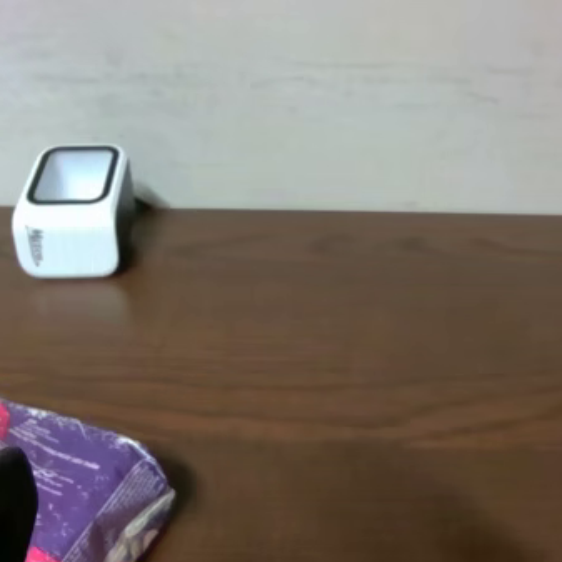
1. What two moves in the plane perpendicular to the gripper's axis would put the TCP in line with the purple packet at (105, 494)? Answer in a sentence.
The alignment correction needed for the purple packet at (105, 494) in gripper coordinates is 7.9 centimeters left and 9.3 centimeters down.
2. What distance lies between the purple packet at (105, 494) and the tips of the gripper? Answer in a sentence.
The gap between the jaw tips and the purple packet at (105, 494) is about 15.4 centimeters.
